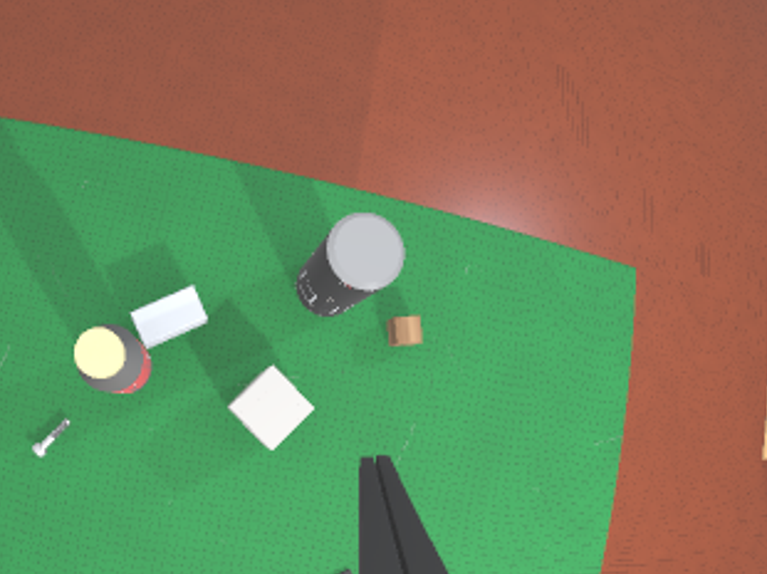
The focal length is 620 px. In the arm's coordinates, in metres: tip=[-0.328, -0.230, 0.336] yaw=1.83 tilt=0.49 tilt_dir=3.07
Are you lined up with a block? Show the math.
Block: at (169, 317)
Where the gripper would land: (246, 421)
Error right in the image ≈ -0.060 m
Error up in the image ≈ 0.079 m
Image right, in the arm's axes = (cos(yaw), sin(yaw)) = (cos(1.83), sin(1.83)) = (-0.256, 0.967)
Image up, in the arm's axes = (-sin(yaw), cos(yaw)) = (-0.967, -0.256)
Move = error right × image right + error up × image up = -0.060 × (-0.256, 0.967) + 0.079 × (-0.967, -0.256) = (-0.061, -0.078) m
Goal = tip + move = (-0.328, -0.230) + (-0.061, -0.078) = (-0.389, -0.308) m
Length of the move = √((-0.061)² + (-0.078)²) = 0.099 m
Lined up (within 0.02 m)? 0.099 ≥ 0.02, so no
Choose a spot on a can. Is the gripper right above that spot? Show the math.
Can: at (350, 263)
Where the gripper would land: (246, 421)
Error right in the image ≈ 0.058 m
Error up in the image ≈ 0.103 m
Image right, in the arm's axes = (cos(yaw), sin(yaw)) = (cos(1.83), sin(1.83)) = (-0.256, 0.967)
Image up, in the arm's axes = (-sin(yaw), cos(yaw)) = (-0.967, -0.256)
Move = error right × image right + error up × image up = 0.058 × (-0.256, 0.967) + 0.103 × (-0.967, -0.256) = (-0.114, 0.030) m
Goal = tip + move = (-0.328, -0.230) + (-0.114, 0.030) = (-0.442, -0.200) m
Length of the move = √((-0.114)² + 0.030²) = 0.118 m
Lined up (within 0.02 m)? 0.118 ≥ 0.02, so no
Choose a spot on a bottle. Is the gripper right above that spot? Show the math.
Bottle: at (110, 357)
Where the gripper would land: (246, 421)
Error right in the image ≈ -0.090 m
Error up in the image ≈ 0.039 m
Image right, in the arm's axes = (cos(yaw), sin(yaw)) = (cos(1.83), sin(1.83)) = (-0.256, 0.967)
Image up, in the arm's axes = (-sin(yaw), cos(yaw)) = (-0.967, -0.256)
Move = error right × image right + error up × image up = -0.090 × (-0.256, 0.967) + 0.039 × (-0.967, -0.256) = (-0.015, -0.097) m
Goal = tip + move = (-0.328, -0.230) + (-0.015, -0.097) = (-0.343, -0.327) m
Length of the move = √((-0.015)² + (-0.097)²) = 0.098 m
Lined up (within 0.02 m)? 0.098 ≥ 0.02, so no
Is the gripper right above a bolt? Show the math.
Bolt: at (40, 446)
Where the gripper would land: (246, 421)
Error right in the image ≈ -0.166 m
Error up in the image ≈ -0.025 m
Image right, in the arm's axes = (cos(yaw), sin(yaw)) = (cos(1.83), sin(1.83)) = (-0.256, 0.967)
Image up, in the arm's axes = (-sin(yaw), cos(yaw)) = (-0.967, -0.256)
Move = error right × image right + error up × image up = -0.166 × (-0.256, 0.967) + (-0.025) × (-0.967, -0.256) = (0.067, -0.154) m
Goal = tip + move = (-0.328, -0.230) + (0.067, -0.154) = (-0.261, -0.384) m
Length of the move = √(0.067² + (-0.154)²) = 0.168 m
Lined up (within 0.02 m)? 0.168 ≥ 0.02, so no
